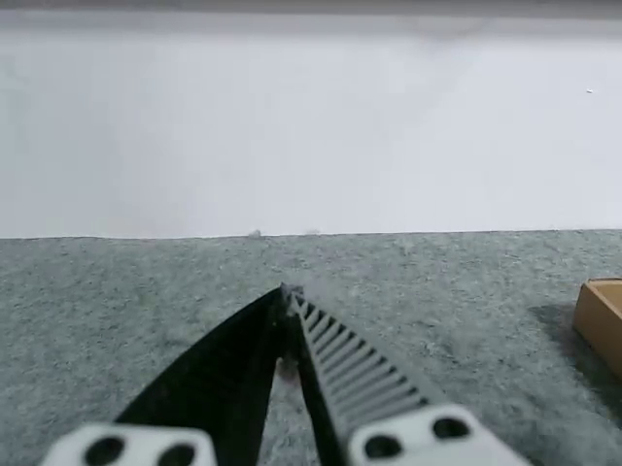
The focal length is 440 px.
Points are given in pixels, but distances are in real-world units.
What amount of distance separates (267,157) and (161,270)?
5.82 inches

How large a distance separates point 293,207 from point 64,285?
8.77 inches

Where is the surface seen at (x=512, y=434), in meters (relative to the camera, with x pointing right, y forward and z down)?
(0.116, 0.253, 0.114)

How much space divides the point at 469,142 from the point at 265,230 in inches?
8.92

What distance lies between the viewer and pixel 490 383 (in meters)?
0.286

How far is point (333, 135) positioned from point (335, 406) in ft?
1.207

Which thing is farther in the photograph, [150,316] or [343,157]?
[343,157]

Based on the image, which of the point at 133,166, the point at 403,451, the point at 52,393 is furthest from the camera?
the point at 133,166

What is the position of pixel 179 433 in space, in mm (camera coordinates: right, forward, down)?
(-23, 77, 34)

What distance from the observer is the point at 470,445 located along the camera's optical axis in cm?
7.2

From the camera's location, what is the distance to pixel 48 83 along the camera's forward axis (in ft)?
1.295

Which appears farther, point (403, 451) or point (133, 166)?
point (133, 166)

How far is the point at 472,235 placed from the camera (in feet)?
1.544

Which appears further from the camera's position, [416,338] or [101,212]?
[101,212]

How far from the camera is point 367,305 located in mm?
358

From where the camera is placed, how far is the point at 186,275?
15.16 inches

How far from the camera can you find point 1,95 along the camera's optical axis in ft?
1.302

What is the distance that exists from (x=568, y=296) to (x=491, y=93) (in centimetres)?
19.8

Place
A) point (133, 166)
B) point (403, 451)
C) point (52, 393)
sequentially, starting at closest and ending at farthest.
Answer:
point (403, 451) < point (52, 393) < point (133, 166)

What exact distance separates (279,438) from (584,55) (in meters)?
0.424

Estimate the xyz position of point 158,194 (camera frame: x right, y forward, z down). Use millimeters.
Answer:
(-154, 447, -42)

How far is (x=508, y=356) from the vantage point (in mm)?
310

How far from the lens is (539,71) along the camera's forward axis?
1.353 ft
